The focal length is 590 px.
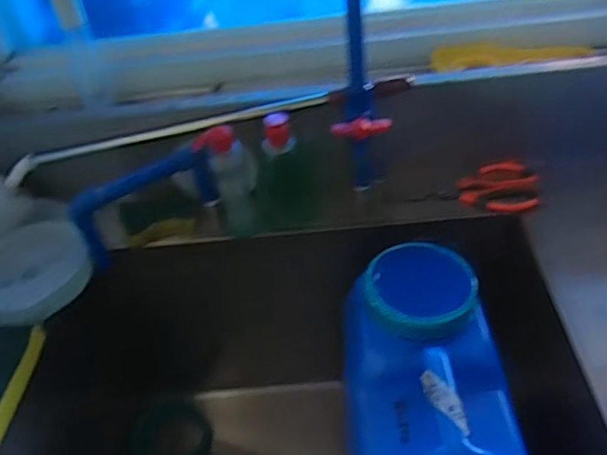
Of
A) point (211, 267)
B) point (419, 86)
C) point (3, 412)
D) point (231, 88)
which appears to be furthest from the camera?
point (211, 267)

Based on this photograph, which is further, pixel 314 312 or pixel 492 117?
pixel 314 312

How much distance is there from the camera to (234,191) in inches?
28.79

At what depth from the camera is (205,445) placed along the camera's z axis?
1004mm

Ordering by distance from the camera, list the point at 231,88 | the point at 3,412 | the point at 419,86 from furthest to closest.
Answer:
1. the point at 231,88
2. the point at 419,86
3. the point at 3,412

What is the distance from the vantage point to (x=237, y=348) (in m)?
1.06

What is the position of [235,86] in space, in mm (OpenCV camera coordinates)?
(-92, -193, 801)

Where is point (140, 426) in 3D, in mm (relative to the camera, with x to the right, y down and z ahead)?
(-259, 315, 930)

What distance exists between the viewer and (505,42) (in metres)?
0.81

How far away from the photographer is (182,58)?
2.614 ft

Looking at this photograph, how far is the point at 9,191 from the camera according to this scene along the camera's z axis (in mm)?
767

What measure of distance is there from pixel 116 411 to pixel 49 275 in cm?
29.1

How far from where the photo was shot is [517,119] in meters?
0.74

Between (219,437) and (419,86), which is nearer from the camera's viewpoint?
(419,86)

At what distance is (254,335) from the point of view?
1067mm

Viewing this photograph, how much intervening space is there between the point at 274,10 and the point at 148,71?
257 mm

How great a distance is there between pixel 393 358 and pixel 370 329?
0.04 metres

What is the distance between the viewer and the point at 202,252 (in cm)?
102.0

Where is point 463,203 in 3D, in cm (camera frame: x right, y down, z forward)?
(21.4, -3.2, 78.5)

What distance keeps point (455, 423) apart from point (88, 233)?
47.1cm

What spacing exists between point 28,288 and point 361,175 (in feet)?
1.42

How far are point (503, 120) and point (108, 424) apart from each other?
0.71 m

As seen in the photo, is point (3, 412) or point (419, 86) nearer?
point (3, 412)
